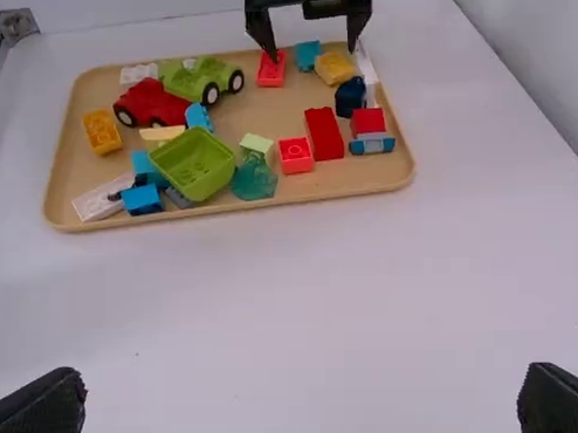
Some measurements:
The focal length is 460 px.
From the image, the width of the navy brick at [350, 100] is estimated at 0.03 m.
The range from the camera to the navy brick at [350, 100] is 0.52 m.
